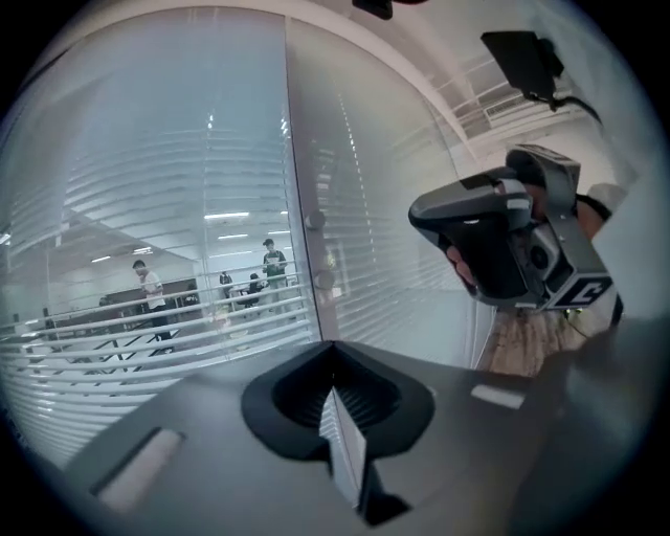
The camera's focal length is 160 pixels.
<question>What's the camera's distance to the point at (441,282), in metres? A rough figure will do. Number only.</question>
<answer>0.42</answer>
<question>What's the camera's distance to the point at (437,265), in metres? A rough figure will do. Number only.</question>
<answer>0.41</answer>
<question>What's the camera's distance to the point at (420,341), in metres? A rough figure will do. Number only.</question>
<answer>0.36</answer>
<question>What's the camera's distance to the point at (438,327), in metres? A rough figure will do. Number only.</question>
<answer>0.41</answer>
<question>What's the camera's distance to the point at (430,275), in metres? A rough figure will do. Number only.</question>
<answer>0.39</answer>
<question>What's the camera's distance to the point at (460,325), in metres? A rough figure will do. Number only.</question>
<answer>0.51</answer>
